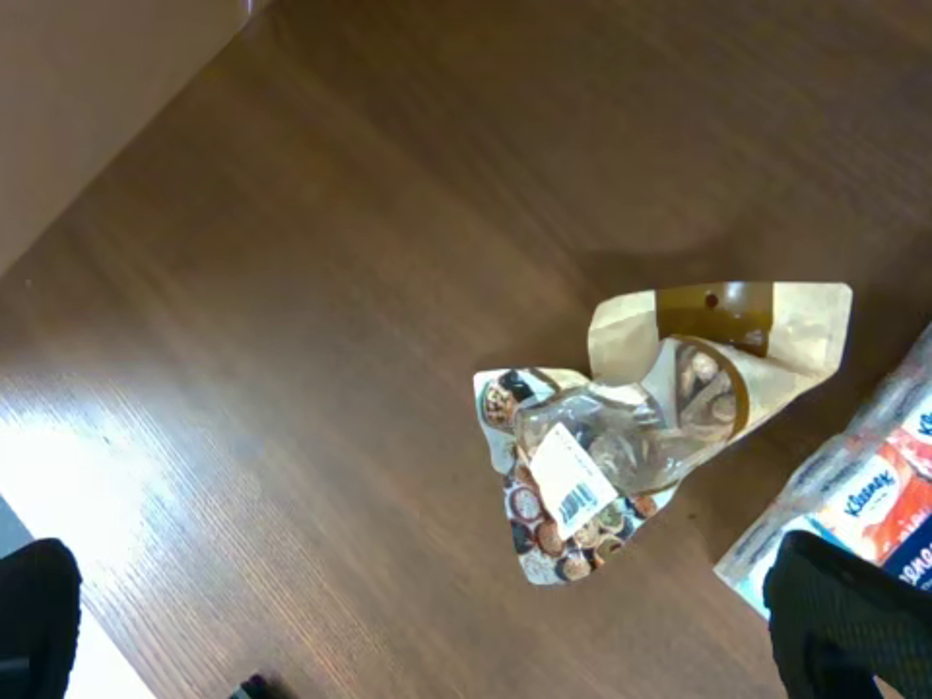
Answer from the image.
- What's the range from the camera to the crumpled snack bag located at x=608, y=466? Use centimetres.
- 32.8 cm.
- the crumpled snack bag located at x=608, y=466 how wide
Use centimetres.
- 10.5 cm.
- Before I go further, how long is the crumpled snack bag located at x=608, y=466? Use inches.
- 8.1 in.
